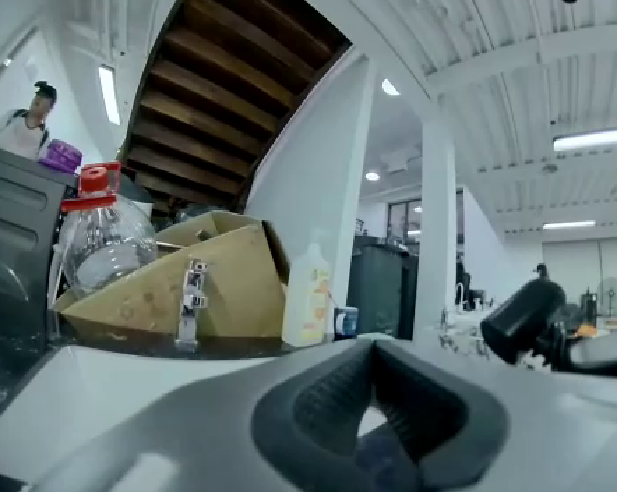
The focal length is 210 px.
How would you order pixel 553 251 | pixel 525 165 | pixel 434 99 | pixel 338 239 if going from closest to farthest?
1. pixel 338 239
2. pixel 434 99
3. pixel 525 165
4. pixel 553 251

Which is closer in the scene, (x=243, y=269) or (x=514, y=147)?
(x=243, y=269)

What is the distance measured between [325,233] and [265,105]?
4.504 feet

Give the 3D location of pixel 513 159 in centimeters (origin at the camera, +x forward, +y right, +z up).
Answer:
(189.9, 278.0, 123.9)

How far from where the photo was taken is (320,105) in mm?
1622

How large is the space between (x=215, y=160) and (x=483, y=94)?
2.689 metres

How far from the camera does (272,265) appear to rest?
21.91 inches

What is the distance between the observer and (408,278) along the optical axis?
161.0cm

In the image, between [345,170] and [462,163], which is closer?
[345,170]

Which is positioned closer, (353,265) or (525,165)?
(353,265)

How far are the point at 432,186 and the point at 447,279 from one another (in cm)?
80.6

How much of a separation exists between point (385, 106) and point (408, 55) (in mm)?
3176

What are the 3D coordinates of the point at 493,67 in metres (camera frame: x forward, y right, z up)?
(0.866, 1.294, 1.390)

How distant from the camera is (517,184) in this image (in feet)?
7.651

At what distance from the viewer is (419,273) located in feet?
4.801

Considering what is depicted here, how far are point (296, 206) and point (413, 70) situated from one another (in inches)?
56.06

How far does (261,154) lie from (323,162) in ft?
3.066

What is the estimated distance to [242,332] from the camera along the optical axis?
531 mm

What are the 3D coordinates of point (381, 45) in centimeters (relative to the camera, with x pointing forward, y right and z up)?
(107.1, 42.3, 143.9)

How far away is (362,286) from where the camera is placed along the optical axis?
1187 mm

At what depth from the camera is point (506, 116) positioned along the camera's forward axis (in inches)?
53.87

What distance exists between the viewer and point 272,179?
2.010 m

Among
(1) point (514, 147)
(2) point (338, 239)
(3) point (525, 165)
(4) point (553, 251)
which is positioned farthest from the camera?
(4) point (553, 251)
